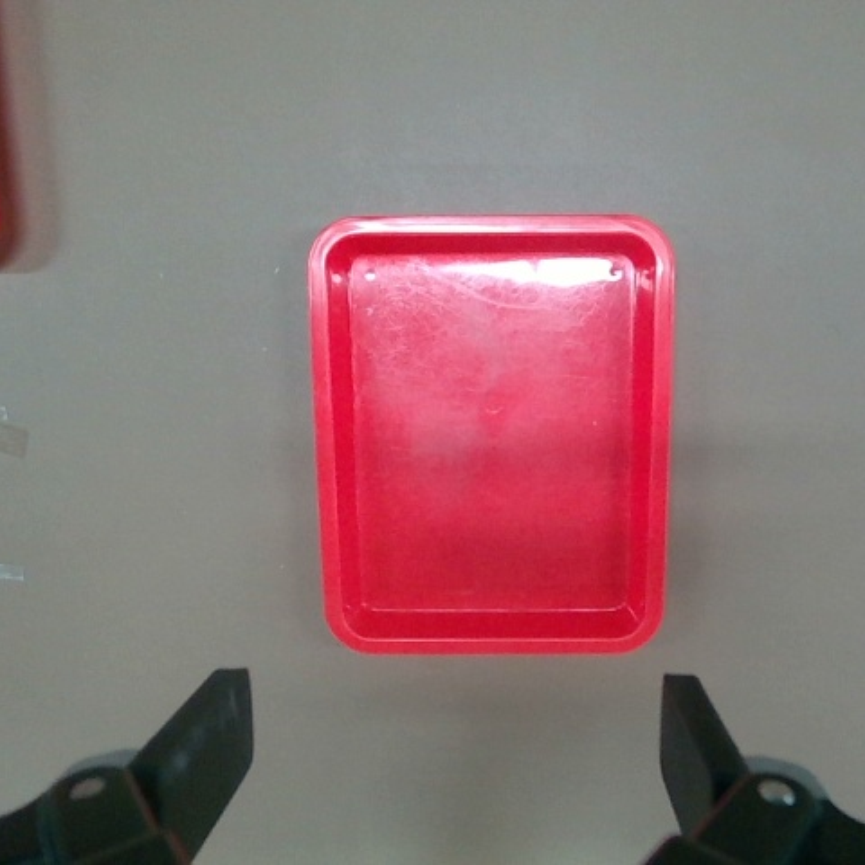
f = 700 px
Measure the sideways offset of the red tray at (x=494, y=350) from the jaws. right: 0.3 centimeters
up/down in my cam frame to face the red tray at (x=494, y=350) up
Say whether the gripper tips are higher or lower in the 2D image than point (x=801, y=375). lower
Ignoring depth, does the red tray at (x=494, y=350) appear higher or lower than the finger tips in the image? higher
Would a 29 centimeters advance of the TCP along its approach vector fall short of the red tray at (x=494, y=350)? yes
